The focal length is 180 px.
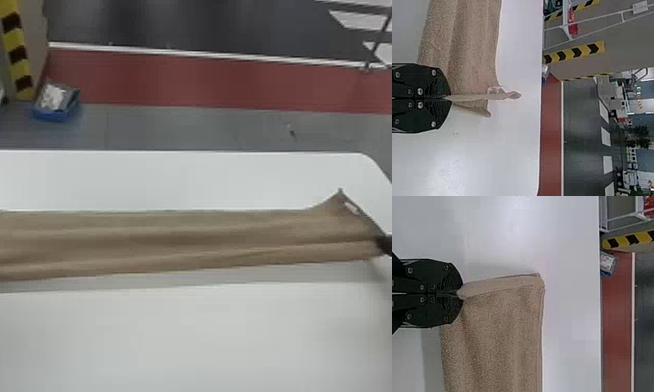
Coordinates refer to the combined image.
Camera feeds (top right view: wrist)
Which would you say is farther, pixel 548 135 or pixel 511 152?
pixel 548 135

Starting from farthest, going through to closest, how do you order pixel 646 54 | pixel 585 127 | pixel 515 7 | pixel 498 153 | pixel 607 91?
pixel 607 91 > pixel 585 127 > pixel 646 54 > pixel 515 7 > pixel 498 153

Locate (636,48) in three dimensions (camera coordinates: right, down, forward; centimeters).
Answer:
(125.7, -55.2, 205.4)

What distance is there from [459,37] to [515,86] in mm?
179

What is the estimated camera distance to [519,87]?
1.392ft

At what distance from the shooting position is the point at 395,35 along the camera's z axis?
0.679ft

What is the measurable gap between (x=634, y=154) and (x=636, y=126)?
1829 millimetres

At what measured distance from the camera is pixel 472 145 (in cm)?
28.4

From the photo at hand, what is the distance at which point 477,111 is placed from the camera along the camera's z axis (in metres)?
0.295

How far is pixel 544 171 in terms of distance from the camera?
238.5 centimetres

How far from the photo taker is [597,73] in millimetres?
2676

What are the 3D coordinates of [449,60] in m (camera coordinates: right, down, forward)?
(-0.109, -0.056, 0.252)

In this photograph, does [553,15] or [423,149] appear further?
[553,15]

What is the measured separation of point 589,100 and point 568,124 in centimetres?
210.8

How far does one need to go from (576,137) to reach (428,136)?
366.0 centimetres

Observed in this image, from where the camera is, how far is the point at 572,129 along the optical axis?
3.499 meters

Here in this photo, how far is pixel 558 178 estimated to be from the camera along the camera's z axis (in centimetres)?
272.2

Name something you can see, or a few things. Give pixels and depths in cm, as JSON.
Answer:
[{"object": "towel", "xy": [465, 52], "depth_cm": 26.6}]
